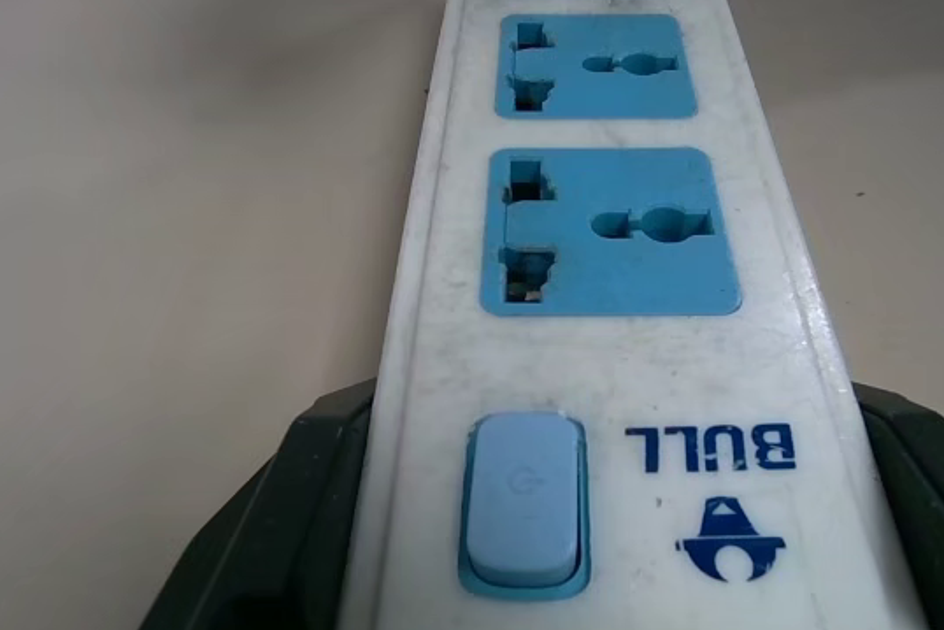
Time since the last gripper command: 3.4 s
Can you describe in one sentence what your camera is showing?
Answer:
A white power strip with blue sockets and a light blue switch lies between two dark gripper fingers, above a plain beige surface.
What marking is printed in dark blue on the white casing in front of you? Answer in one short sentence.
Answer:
The word BULL and a bull's-head-like logo are printed there, upside down.
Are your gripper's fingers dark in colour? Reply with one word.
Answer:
Yes
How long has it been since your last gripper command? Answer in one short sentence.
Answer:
It has been 3.4 s since the last gripper command.
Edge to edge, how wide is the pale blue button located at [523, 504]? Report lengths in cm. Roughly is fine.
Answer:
About 1 cm.
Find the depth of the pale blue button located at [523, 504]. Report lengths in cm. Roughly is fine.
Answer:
About 7 cm.
